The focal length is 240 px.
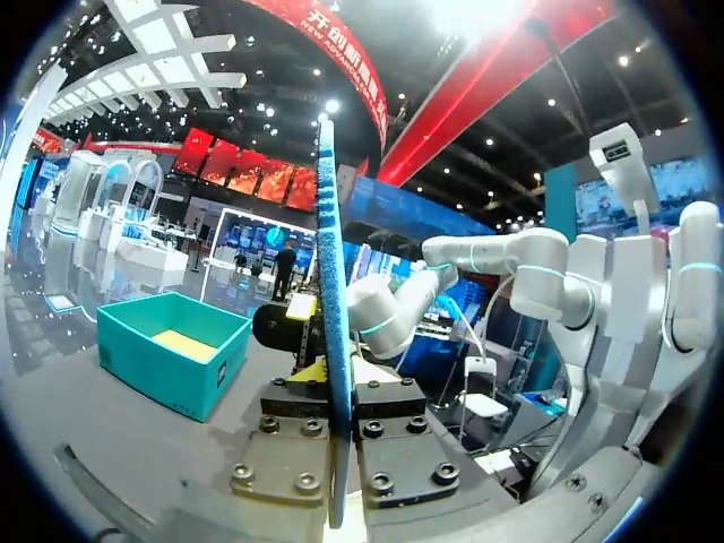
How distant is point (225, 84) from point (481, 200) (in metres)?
7.35

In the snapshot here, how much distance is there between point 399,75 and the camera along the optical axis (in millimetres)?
3437

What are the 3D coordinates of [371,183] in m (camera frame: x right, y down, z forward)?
(0.181, -0.932, 2.445)

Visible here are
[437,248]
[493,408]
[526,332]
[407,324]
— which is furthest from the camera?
[526,332]

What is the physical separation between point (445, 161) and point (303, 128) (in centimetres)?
363.0

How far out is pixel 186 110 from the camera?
442.3 centimetres

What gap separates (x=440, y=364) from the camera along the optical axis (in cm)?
253.4

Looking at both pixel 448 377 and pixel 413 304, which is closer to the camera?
pixel 413 304

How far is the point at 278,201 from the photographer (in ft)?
20.30

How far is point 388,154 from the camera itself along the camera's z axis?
546.3 centimetres

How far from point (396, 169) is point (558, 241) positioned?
529.7 centimetres

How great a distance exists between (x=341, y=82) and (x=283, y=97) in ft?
4.75

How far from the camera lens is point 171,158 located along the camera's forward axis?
502.8 cm

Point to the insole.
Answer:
(329, 284)

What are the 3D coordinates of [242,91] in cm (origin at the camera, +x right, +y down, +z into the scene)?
(-263.2, -422.9, 398.2)

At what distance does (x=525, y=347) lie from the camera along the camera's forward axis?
178.3 centimetres

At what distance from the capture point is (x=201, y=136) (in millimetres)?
5286

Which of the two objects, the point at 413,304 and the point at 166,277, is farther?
the point at 166,277
